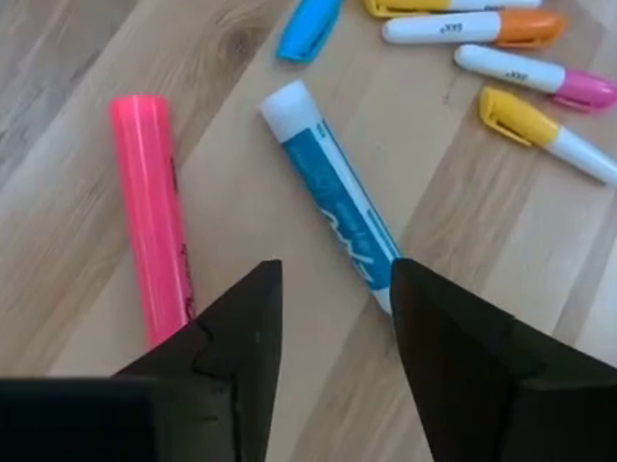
Looking at a see-through print of this image from behind, is the blue-and-white marker near column 292, row 116 to the left or right of the pink marker near column 138, row 111? left
If the robot shifts sideways to the camera's left, does it go away from or toward the pink marker near column 138, row 111? toward
